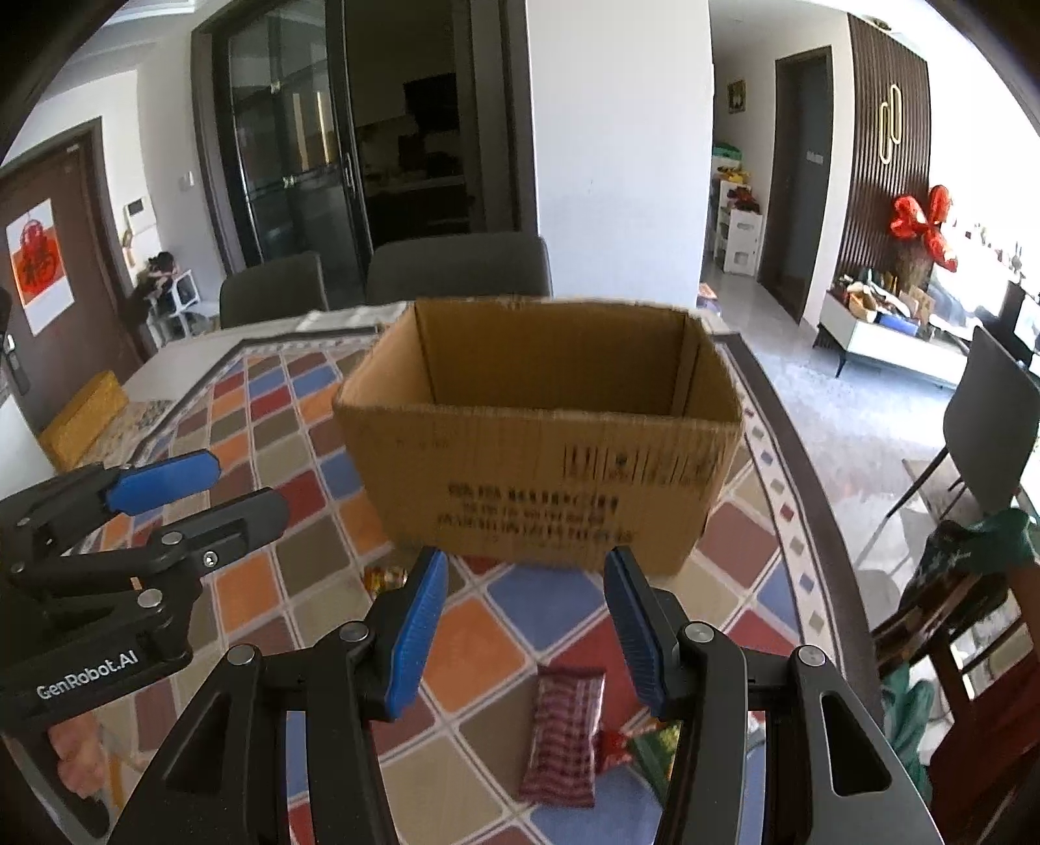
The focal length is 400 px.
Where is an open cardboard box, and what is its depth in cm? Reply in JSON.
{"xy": [540, 468], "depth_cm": 21.5}
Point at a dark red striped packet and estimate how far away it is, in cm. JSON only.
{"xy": [564, 738], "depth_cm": 19.2}
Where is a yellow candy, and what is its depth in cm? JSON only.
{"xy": [385, 577], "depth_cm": 27.6}
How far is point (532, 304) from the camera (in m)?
0.300
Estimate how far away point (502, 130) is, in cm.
110.5
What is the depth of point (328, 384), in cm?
51.7
